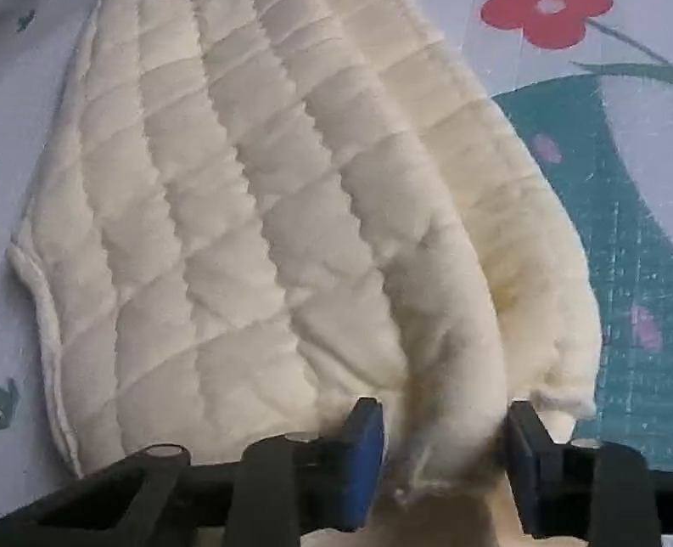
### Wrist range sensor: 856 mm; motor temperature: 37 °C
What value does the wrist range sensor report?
856 mm

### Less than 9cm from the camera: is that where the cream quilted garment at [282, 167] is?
no

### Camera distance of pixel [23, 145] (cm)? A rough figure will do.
31

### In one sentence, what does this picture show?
It shows a gripper's jaws at the edge of a cream, quilted piece of cloth on a colourful printed surface.

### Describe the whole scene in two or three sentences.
A cream quilted fabric item lies folded on a surface printed with a red flower and teal shapes. The two dark jaws of a gripper reach in from the bottom of the view, on either side of a fold in the fabric.

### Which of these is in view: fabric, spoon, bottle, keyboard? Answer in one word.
Fabric

